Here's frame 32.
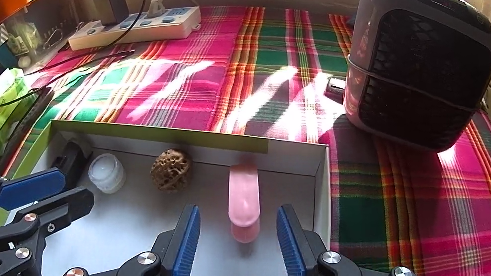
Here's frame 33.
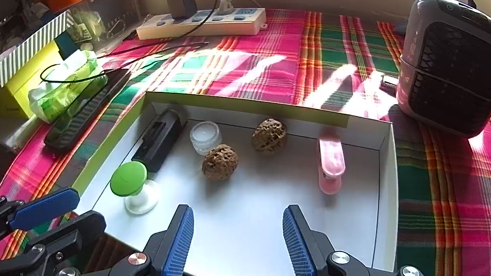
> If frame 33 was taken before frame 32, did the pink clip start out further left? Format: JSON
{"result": "no"}
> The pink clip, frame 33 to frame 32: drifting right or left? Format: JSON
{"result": "left"}
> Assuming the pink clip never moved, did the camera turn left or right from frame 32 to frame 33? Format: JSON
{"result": "left"}
